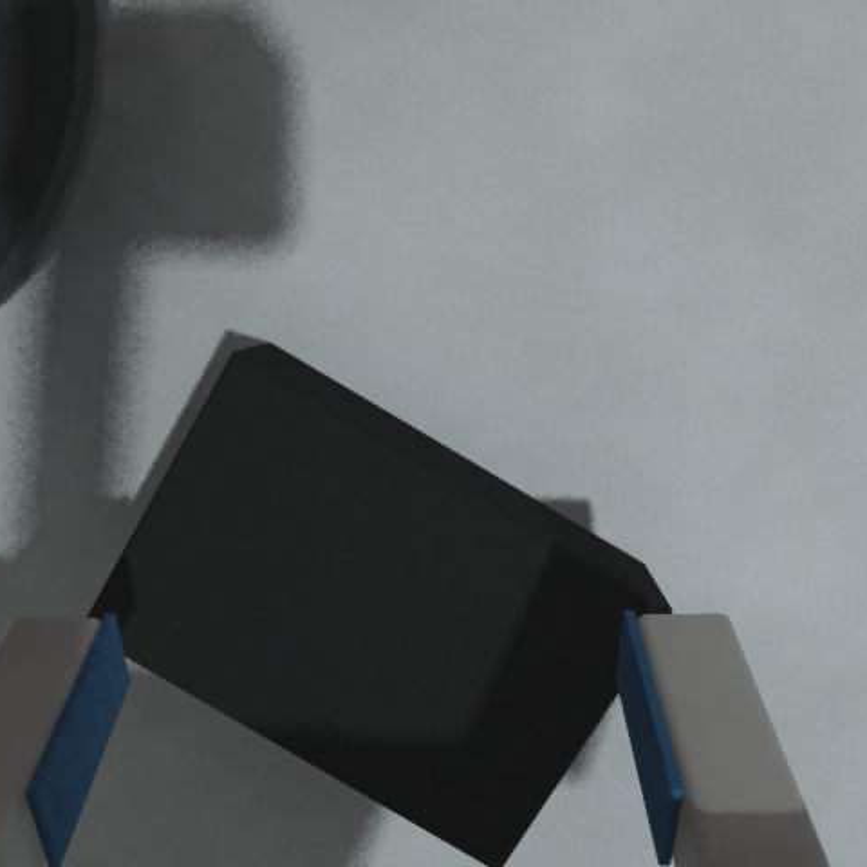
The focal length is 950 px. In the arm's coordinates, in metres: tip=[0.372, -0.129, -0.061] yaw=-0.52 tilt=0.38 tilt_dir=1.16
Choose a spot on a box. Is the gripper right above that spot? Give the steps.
Box: at (376, 604)
Going straight down, the gripper lands at: (391, 580)
Gap right in the image ≈ -0.002 m
Gap up in the image ≈ -0.005 m
Image right, in the arm's axes = (cos(yaw), sin(yaw)) = (cos(-0.52), sin(-0.52)) = (0.868, -0.497)
Image up, in the arm's axes = (-sin(yaw), cos(yaw)) = (0.497, 0.868)
Move = gap right · image right + gap up · image up = -0.002 · (0.868, -0.497) + (-0.005) · (0.497, 0.868) = (-0.004, -0.003) m
New position = tip + move = (0.372, -0.129) + (-0.004, -0.003) = (0.368, -0.132) m
Distance to move = √((-0.004)² + (-0.003)²) = 0.005 m
Lined up (within 0.02 m)? 0.005 < 0.02, so yes
